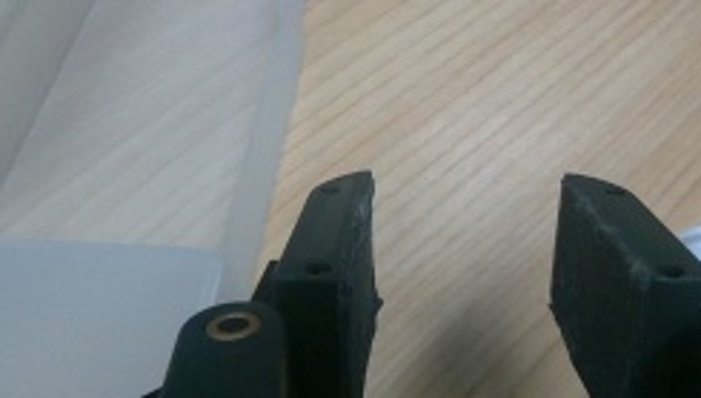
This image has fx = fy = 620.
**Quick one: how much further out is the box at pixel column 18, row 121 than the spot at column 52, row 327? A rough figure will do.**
Approximately 34 millimeters.

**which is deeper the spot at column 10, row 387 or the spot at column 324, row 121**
The spot at column 324, row 121 sits farther back.

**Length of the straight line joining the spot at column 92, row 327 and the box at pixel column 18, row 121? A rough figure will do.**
Around 68 millimeters, point to point.

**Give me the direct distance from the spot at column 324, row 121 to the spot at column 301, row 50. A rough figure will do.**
Just about 27 millimeters.

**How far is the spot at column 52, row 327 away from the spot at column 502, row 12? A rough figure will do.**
About 138 millimeters, straight-line.

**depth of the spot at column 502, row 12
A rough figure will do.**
173 millimeters.

